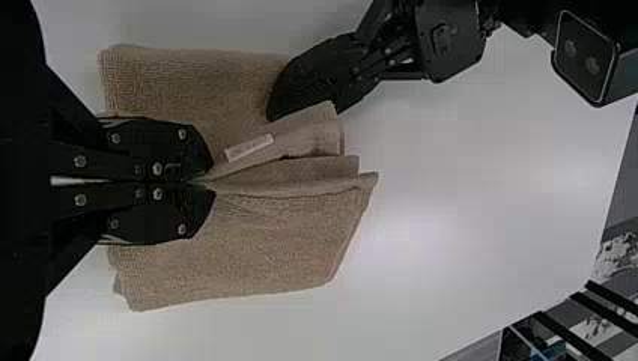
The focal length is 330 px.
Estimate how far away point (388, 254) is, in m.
0.406
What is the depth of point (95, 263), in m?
0.279
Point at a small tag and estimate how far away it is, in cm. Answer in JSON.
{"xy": [256, 145], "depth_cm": 23.3}
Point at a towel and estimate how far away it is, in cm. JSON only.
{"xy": [267, 248], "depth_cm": 29.7}
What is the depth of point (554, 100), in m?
0.431
